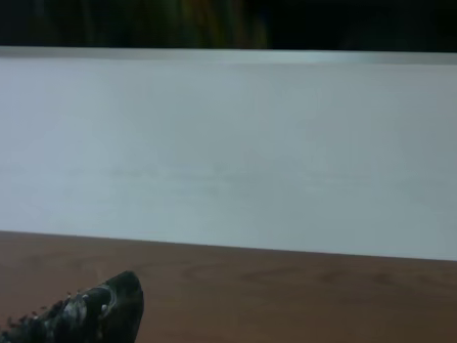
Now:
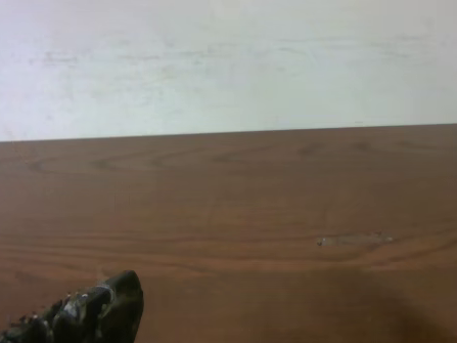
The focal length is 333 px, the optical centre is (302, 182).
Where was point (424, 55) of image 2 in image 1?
[444, 199]
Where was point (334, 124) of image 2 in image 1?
[358, 251]
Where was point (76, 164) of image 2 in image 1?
[117, 264]
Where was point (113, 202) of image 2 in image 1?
[146, 310]
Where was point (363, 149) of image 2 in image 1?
[384, 281]
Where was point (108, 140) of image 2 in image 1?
[149, 243]
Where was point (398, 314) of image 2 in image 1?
out of view
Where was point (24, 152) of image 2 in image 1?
[73, 246]
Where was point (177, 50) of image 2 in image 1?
[226, 174]
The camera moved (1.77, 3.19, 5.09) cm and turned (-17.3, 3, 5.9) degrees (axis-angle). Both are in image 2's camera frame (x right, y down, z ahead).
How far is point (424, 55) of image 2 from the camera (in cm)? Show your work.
Same point in image 1: (444, 199)
Lens distortion: small
With the camera's turn undone = (444, 199) rotated by (17.3, -3, -5.9) degrees = (424, 83)
Shift in y = 83 - 55 = 28 px
Pixels from centre = 83 - 182 = -99 px
Depth = (focal length · move down - pixels from centre · move ahead) / shift = (333 · 3.19 - (-99) · 5.09) / 28 = (1062.27 - (-503.91)) / 28 = 1566.18 / 28 = 55.9 cm
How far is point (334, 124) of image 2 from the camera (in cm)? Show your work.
Same point in image 1: (358, 251)
Lens distortion: small
With the camera's turn undone = (358, 251) rotated by (17.3, -3, -5.9) degrees = (341, 144)
Shift in y = 144 - 124 = 20 px
Pixels from centre = 144 - 182 = -38 px
Depth = (focal length · move down - pixels from centre · move ahead) / shift = (333 · 3.19 - (-38) · 5.09) / 20 = (1062.27 - (-193.42)) / 20 = 1255.69 / 20 = 62.8 cm
